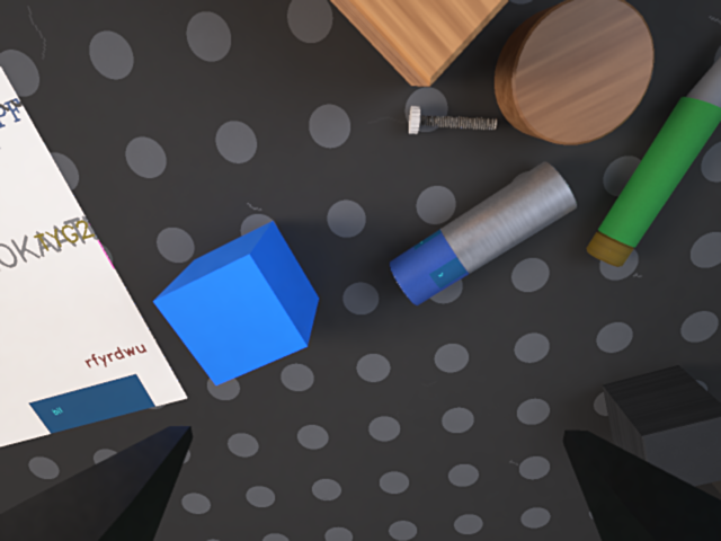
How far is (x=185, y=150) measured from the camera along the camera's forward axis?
0.175 metres

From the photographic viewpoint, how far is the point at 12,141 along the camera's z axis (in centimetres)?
17.5

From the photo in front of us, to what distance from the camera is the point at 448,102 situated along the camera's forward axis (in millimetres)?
167

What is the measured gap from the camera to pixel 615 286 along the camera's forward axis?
0.194 m

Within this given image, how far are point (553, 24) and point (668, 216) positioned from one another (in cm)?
9.6

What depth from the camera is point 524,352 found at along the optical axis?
0.207 m

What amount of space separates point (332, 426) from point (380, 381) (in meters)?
0.036

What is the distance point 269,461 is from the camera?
0.236 m

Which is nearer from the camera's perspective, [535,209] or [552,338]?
[535,209]

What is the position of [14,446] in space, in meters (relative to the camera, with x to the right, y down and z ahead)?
(-0.182, 0.092, 0.235)

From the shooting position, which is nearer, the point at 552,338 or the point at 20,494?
the point at 552,338

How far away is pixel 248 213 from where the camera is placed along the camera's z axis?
18.5 centimetres

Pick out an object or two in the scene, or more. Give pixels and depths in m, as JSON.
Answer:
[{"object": "block", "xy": [241, 304], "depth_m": 0.156}, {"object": "bolt", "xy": [446, 121], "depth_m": 0.163}, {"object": "battery", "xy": [483, 232], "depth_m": 0.165}, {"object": "cylinder", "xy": [575, 70], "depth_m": 0.140}, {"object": "marker", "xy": [660, 170], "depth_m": 0.161}]

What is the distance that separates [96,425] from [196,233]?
0.122 metres

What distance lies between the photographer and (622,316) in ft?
0.654

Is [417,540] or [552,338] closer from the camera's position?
[552,338]

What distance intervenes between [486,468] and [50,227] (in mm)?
235

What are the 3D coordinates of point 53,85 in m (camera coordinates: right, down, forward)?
(-0.114, -0.069, 0.167)
